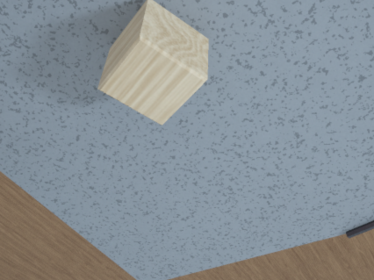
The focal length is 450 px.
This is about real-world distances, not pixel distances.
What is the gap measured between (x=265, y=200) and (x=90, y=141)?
5.50 inches

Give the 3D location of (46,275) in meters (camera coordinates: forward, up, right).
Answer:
(2.090, -0.626, -0.643)

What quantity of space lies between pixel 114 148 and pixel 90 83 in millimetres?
57

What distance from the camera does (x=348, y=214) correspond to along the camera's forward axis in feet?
1.16

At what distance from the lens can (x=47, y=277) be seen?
2096mm

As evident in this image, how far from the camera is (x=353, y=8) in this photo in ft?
0.76

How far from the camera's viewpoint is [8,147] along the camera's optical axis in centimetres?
31.9

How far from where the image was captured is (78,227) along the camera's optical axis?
384 mm

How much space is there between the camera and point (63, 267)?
6.671ft

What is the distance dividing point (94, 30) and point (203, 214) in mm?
179

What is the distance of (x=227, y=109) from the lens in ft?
0.94

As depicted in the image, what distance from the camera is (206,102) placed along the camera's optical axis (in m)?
0.28

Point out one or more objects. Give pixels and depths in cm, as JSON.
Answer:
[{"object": "block", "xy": [155, 63], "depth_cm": 21.5}]

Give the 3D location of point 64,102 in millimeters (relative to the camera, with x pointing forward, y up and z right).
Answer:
(287, 24, -78)

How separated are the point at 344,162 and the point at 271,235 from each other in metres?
0.10
